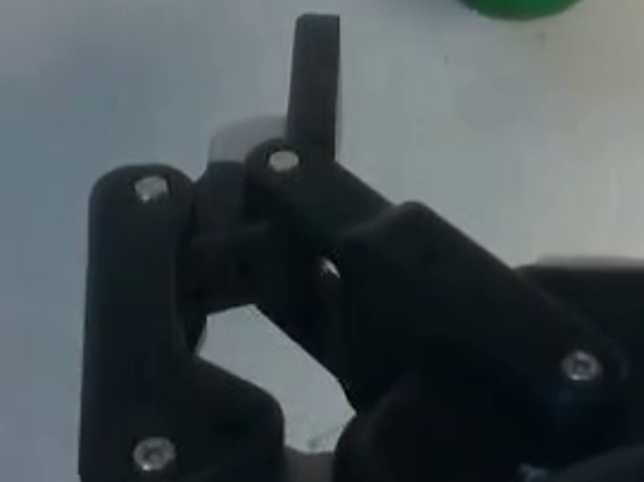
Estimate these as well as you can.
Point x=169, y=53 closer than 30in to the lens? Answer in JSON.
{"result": true}
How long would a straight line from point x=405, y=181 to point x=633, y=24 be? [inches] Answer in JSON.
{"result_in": 2.7}
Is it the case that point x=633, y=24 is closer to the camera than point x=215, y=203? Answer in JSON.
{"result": false}
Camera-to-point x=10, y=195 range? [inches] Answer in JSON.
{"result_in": 14.3}
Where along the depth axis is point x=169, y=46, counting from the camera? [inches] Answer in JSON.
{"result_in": 13.2}
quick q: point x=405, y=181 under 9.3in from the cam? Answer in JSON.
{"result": false}
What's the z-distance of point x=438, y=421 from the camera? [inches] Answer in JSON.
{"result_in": 5.5}
